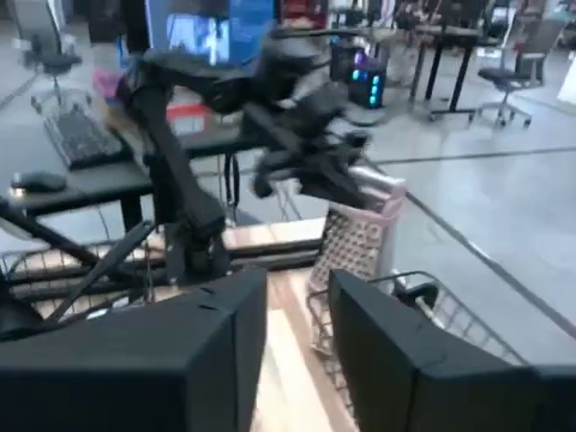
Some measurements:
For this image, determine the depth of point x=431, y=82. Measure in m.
5.146 meters
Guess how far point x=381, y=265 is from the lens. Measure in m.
0.679 meters
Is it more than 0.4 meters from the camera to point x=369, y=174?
yes
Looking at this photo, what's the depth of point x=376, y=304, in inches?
3.2 inches
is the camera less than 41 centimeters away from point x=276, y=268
no
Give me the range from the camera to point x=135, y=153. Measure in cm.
109.5 centimeters
